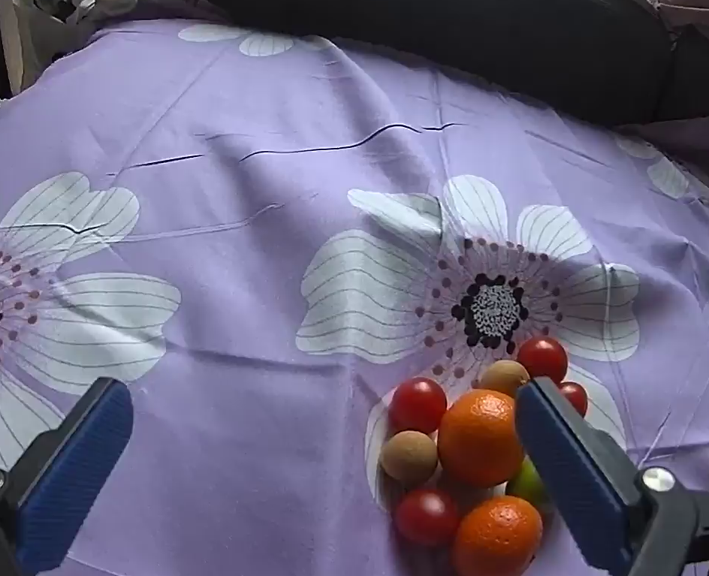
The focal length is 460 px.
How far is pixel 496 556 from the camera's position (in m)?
0.150

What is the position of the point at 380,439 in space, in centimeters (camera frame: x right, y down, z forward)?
(1.2, 6.9, 20.0)

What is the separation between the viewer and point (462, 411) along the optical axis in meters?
0.190

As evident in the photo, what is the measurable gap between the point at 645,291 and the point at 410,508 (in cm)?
23.2

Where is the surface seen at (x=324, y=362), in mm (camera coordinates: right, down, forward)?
(-13, 33, 203)

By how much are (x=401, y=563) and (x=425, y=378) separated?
0.288 ft

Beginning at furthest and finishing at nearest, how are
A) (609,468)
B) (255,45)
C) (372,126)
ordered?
(255,45), (372,126), (609,468)

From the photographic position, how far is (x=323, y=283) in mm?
233

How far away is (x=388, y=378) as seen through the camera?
222mm

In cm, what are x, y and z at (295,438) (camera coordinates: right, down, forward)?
(-2.4, 6.2, 18.1)

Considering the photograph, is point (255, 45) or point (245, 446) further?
point (255, 45)

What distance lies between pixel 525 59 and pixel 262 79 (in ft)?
1.130

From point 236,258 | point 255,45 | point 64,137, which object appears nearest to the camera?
point 236,258

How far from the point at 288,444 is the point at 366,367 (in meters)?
0.051

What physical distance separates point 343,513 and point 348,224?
0.155 m

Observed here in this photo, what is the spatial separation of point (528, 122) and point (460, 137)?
0.406ft

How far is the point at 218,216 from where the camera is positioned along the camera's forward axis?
0.905 feet

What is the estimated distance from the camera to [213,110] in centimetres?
34.3

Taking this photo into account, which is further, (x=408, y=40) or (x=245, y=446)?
(x=408, y=40)

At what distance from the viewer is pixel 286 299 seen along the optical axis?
236 millimetres

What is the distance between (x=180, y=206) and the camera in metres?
0.274

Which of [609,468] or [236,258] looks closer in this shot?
[609,468]

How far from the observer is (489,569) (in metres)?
0.150
